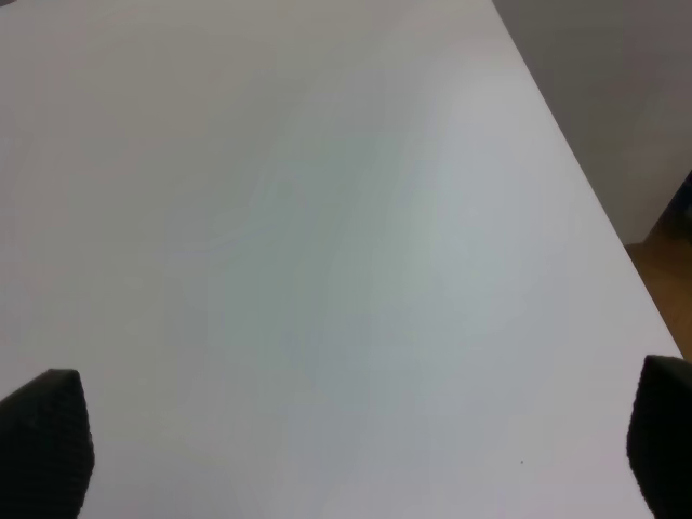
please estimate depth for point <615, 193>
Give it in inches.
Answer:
I'd say 41.9 inches.
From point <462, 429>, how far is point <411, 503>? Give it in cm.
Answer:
4.3 centimetres
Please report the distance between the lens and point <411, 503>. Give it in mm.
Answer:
Point <411, 503> sits about 288 millimetres away.
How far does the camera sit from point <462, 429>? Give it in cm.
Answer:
The depth is 31.1 centimetres.
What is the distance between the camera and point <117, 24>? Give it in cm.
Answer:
That's 52.1 centimetres.
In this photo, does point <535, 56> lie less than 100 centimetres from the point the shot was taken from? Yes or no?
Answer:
yes
